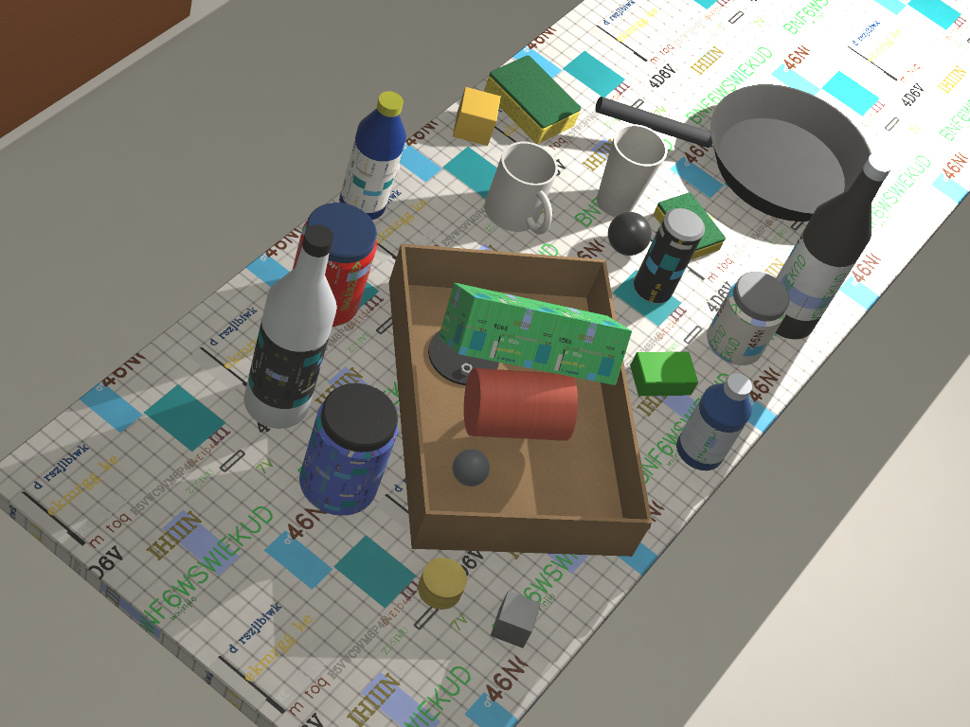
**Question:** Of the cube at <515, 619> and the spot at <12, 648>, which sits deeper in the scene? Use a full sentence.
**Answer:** Comparing the cube at <515, 619> with the spot at <12, 648>, the object at greater depth is the spot at <12, 648>.

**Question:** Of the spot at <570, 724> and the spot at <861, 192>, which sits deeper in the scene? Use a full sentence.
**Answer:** Comparing the spot at <570, 724> with the spot at <861, 192>, the object at greater depth is the spot at <570, 724>.

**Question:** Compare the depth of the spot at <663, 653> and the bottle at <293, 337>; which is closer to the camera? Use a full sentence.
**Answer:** Of the spot at <663, 653> and the bottle at <293, 337>, the shallower in depth is the bottle at <293, 337>.

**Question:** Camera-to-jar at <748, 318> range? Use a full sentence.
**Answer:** The jar at <748, 318> has a depth from the camera of 2.22 m.

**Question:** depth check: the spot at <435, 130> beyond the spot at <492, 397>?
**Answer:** Yes.

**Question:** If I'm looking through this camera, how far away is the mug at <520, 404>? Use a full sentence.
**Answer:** In this image, the depth of the mug at <520, 404> is roughly 2.04 m.

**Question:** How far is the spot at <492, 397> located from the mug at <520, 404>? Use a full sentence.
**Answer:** The mug at <520, 404> lies at a distance from the spot at <492, 397> of about 0.03 m.

